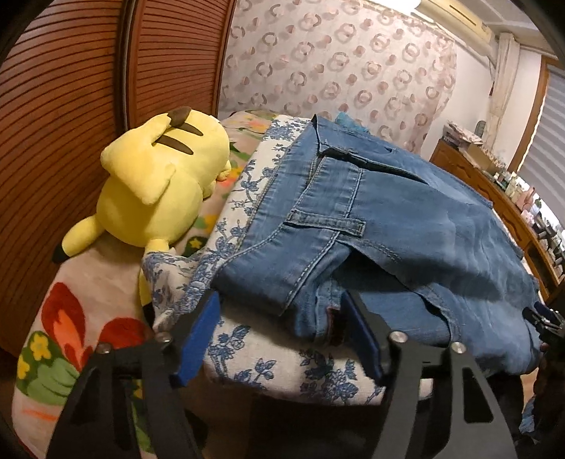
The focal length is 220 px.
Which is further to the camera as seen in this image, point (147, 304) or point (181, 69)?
point (181, 69)

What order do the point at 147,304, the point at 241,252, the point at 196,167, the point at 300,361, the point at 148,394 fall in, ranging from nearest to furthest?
the point at 148,394 < the point at 300,361 < the point at 241,252 < the point at 147,304 < the point at 196,167

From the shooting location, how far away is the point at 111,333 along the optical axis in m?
0.261

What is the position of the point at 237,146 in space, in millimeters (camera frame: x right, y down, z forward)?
(-161, -301, 745)

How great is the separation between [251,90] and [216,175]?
5.606 ft

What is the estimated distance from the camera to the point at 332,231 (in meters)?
0.141

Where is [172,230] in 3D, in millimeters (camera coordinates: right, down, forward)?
(-213, 1, 389)

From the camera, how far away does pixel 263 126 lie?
1060mm

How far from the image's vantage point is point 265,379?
93 mm

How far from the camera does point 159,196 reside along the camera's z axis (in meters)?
0.323

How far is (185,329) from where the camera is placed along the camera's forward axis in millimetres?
75

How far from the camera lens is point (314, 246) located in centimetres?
13.0

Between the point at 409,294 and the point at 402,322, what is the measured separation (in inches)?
1.03

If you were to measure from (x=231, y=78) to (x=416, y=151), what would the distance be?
198.9 cm

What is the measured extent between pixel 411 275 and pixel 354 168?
11.9cm

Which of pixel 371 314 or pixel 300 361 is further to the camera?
pixel 300 361

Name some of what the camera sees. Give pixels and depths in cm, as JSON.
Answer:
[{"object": "bed", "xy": [268, 371], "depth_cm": 9.7}, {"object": "jeans", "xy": [354, 220], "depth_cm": 14.8}, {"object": "yellow plush toy", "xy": [157, 176], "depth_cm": 32.4}]

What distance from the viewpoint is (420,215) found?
0.529ft
